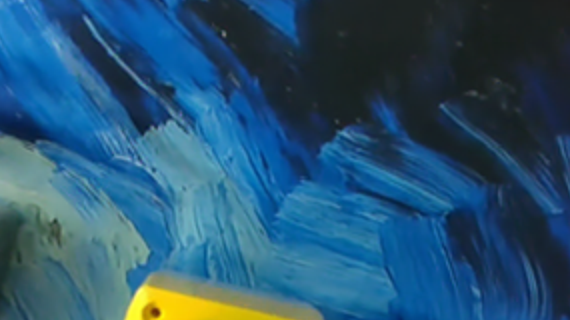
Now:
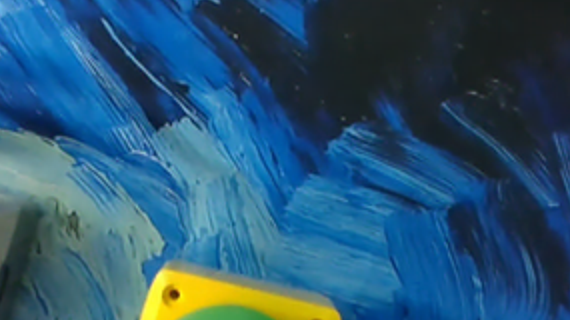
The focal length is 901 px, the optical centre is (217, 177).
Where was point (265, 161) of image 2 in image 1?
[254, 165]
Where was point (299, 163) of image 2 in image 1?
[290, 167]
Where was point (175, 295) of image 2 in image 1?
[155, 313]
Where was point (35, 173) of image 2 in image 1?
[14, 178]
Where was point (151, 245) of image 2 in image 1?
[135, 253]
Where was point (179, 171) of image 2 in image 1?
[164, 176]
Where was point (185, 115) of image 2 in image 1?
[170, 117]
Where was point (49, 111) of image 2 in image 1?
[28, 114]
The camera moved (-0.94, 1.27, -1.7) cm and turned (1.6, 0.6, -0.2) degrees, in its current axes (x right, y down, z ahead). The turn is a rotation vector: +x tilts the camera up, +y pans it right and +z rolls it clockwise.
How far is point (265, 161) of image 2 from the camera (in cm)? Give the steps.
Same point in image 1: (254, 165)
Lens distortion: small
With the camera's turn undone = (254, 165) rotated by (-1.6, -0.6, 0.2) degrees = (245, 190)
Shift in y = 190 − 161 = 29 px
Pixels from centre = 190 − 177 = 13 px
Depth = (focal length × move down − pixels from centre × move ahead) ÷ shift = (901 × 1.27 − 13 × (-1.7)) ÷ 29 = (1144.27 − (-22.1)) ÷ 29 = 1166.37 ÷ 29 = 40.2 cm
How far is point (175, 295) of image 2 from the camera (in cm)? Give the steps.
Same point in image 1: (155, 313)
Lens distortion: small
With the camera's turn undone = (155, 313) rotated by (-1.6, -0.6, 0.2) degrees = (145, 339)
Shift in y = 339 − 295 = 44 px
Pixels from centre = 339 − 177 = 162 px
Depth = (focal length × move down − pixels from centre × move ahead) ÷ shift = (901 × 1.27 − 162 × (-1.7)) ÷ 44 = (1144.27 − (-275.4)) ÷ 44 = 1419.67 ÷ 44 = 32.3 cm
